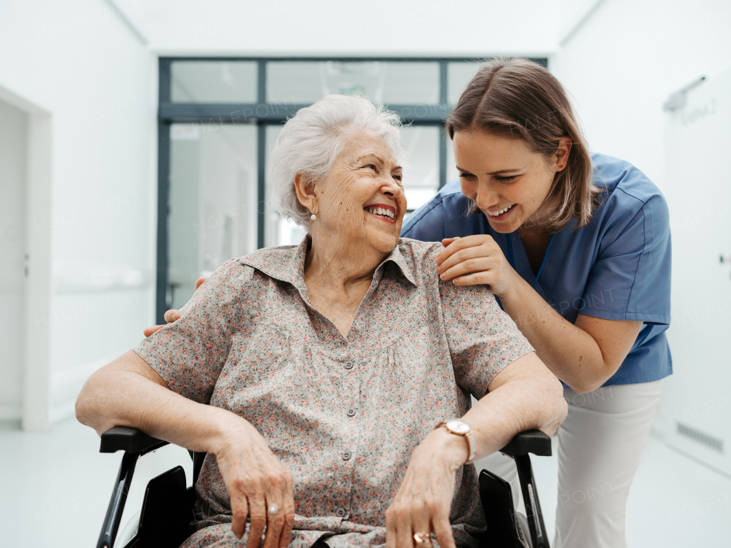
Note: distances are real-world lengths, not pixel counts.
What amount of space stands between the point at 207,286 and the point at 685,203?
3.30 meters

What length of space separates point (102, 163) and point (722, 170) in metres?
4.46

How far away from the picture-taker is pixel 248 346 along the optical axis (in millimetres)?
1217

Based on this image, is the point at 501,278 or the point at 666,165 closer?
the point at 501,278

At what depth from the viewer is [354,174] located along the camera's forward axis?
55.5 inches

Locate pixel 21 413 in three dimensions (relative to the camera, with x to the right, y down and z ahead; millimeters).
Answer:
(-2541, 1033, 4035)

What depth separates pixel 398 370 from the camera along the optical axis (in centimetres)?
118

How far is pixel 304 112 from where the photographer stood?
1.46m

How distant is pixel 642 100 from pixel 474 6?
237 cm

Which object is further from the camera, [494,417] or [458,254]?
[458,254]

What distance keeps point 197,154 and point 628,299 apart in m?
5.46

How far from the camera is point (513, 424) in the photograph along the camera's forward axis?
1027mm

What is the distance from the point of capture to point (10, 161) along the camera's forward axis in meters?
4.05

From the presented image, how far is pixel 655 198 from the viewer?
140 cm

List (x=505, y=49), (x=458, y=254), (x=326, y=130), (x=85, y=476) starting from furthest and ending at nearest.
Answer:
1. (x=505, y=49)
2. (x=85, y=476)
3. (x=326, y=130)
4. (x=458, y=254)

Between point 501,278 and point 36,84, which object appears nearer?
point 501,278

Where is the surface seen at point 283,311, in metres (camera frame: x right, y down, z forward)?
(-0.19, 0.08, 1.25)

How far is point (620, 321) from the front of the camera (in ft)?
4.52

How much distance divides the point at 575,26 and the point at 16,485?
5.51 m

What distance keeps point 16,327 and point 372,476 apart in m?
4.02

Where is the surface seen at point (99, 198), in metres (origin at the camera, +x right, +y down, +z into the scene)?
(-2.23, -0.64, 4.61)

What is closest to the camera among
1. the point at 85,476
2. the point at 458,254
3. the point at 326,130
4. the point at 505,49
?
the point at 458,254

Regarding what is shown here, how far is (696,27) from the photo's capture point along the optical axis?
341cm
